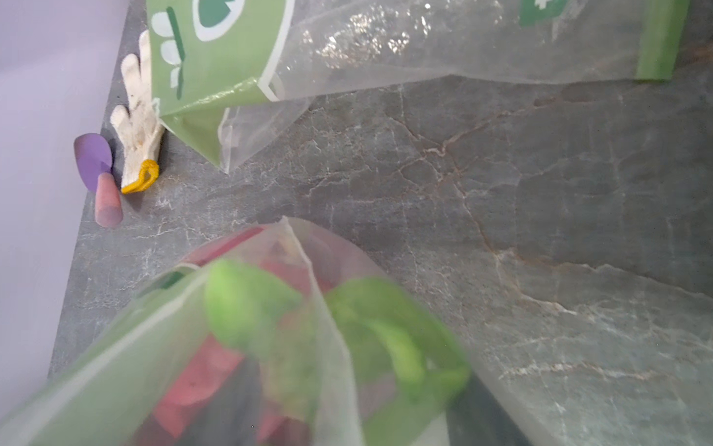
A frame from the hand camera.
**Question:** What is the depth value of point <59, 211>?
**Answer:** 47.6 centimeters or so.

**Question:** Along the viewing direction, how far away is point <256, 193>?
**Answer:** 28.4 centimeters or so.

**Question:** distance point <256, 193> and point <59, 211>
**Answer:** Somewhere around 40.3 centimeters.

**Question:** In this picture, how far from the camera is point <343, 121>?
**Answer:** 24.2 centimeters, roughly.

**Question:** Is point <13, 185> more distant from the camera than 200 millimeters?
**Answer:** Yes.

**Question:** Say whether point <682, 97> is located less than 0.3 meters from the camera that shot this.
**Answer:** Yes.

